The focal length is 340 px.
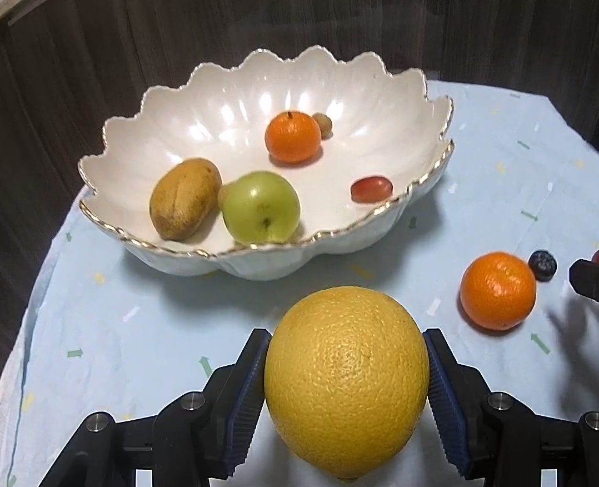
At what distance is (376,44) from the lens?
53.2 centimetres

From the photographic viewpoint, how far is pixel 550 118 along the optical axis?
0.30 meters

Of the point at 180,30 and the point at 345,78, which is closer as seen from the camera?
the point at 345,78

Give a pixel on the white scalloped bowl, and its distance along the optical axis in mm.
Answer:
[155,121], 296 mm

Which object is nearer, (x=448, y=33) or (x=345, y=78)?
(x=345, y=78)

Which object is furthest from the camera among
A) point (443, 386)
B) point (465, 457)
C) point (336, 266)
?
point (336, 266)

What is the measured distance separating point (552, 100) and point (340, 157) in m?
0.62

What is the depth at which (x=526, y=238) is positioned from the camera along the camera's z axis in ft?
0.68

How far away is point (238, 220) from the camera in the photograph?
7.74 inches

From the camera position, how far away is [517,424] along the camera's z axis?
0.185 feet

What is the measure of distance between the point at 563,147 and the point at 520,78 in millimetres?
386

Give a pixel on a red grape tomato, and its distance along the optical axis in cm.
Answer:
(372,189), 23.1 cm

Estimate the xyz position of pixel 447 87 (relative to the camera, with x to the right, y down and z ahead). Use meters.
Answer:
(0.184, -0.203, 0.376)

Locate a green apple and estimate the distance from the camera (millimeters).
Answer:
[261, 207], 196 millimeters

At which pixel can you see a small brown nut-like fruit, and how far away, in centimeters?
(323, 124), 29.6 centimeters

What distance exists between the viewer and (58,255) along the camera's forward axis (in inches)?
9.67

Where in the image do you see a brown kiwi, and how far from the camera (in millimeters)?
[184,198], 219 millimeters

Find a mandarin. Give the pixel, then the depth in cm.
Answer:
(293, 137), 26.3 cm

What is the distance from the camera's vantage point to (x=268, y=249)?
0.464 ft

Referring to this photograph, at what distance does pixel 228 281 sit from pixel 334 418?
150mm

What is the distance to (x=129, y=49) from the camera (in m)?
0.54

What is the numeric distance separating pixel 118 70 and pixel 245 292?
0.64 metres

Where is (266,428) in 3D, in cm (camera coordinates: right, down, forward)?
(-1.9, 9.1, 15.2)
